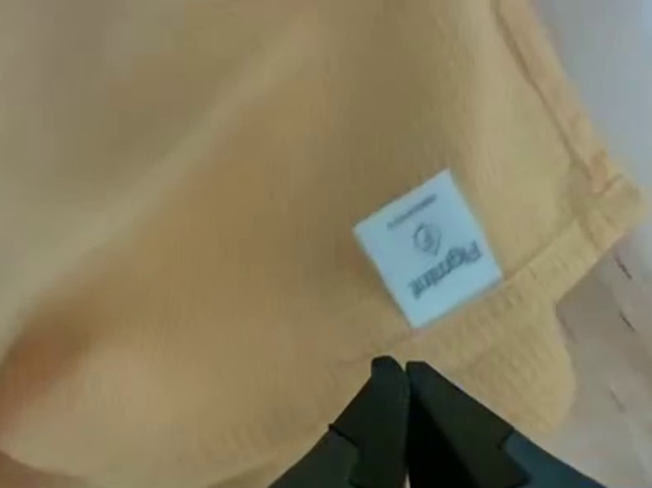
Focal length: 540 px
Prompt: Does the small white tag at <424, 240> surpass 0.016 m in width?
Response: Yes.

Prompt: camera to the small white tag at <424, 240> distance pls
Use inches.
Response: 5.9 in.

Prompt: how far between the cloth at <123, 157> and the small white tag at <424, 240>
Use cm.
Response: 8.6 cm.

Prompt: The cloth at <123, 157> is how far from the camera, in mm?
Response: 148 mm.

